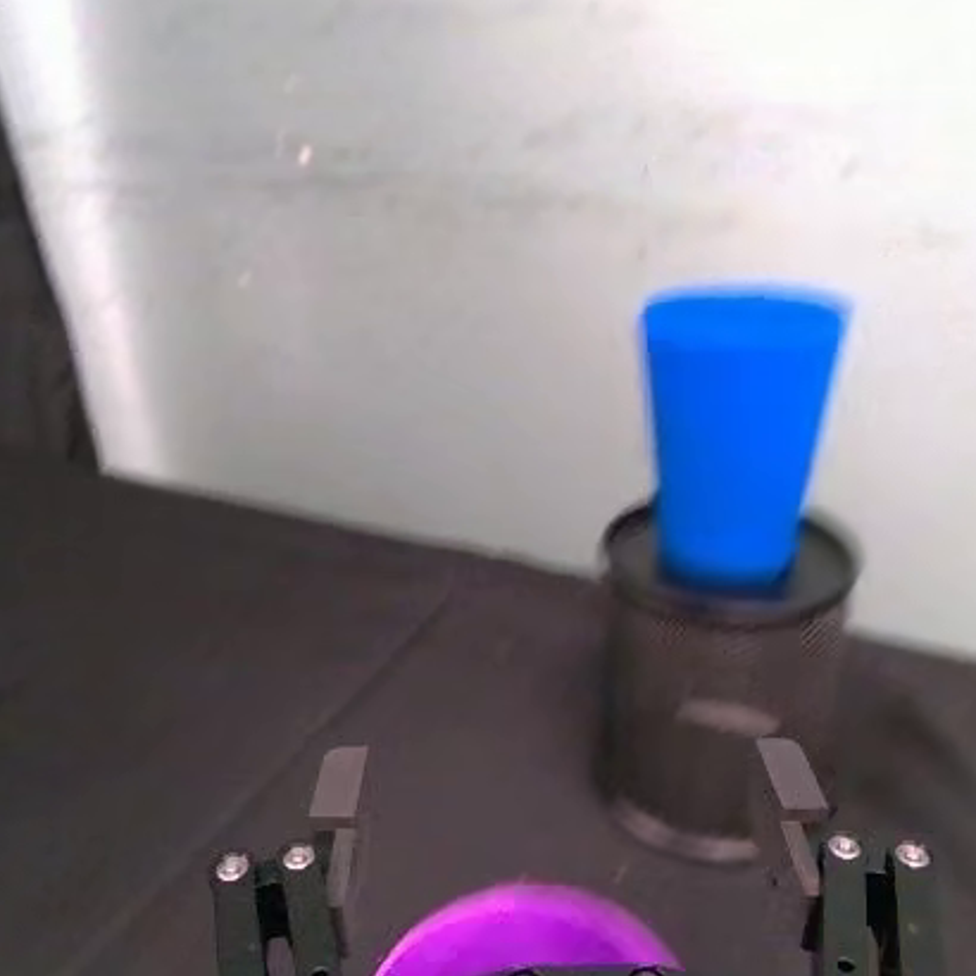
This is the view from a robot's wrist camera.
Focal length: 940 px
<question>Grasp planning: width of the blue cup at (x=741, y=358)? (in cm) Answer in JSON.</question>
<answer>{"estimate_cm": 4.8}</answer>
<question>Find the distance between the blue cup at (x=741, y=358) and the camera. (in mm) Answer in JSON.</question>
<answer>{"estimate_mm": 259}</answer>
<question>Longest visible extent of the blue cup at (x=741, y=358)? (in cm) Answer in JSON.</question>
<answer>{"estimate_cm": 9.8}</answer>
